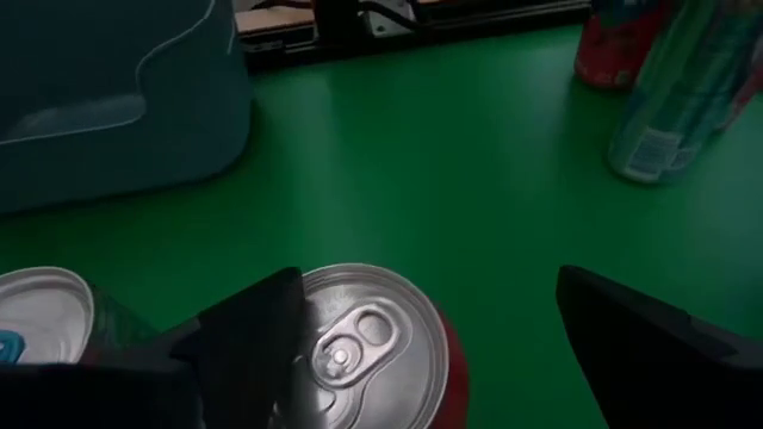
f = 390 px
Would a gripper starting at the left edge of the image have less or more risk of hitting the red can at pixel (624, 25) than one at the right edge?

less

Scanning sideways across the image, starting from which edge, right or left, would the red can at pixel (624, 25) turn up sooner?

right

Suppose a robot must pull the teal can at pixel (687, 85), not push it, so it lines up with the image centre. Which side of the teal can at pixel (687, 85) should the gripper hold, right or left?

left

